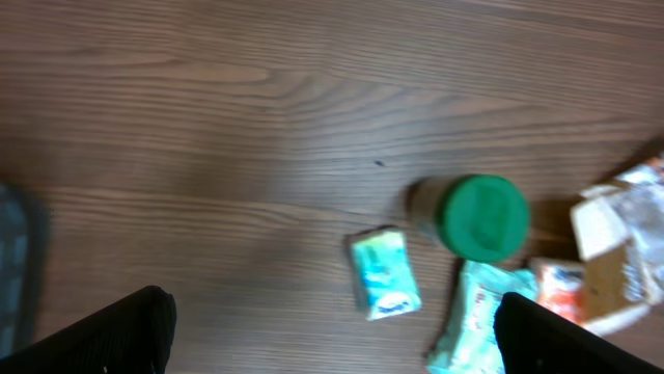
whats the distance to the teal Kleenex tissue pack at pixel (388, 294) from the gripper fingers
(in centimeters) Answer: 21.1
